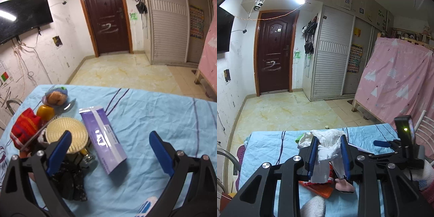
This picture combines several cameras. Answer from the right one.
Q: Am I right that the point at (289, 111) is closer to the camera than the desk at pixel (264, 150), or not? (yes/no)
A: No.
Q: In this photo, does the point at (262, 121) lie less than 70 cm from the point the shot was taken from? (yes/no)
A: No.
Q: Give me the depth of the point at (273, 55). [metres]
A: I'd say 1.842 m.
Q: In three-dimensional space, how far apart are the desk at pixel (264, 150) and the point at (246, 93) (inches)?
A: ~95.4 in
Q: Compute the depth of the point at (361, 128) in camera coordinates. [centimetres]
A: About 37.4 cm.
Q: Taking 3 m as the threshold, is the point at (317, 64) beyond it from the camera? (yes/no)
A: No.
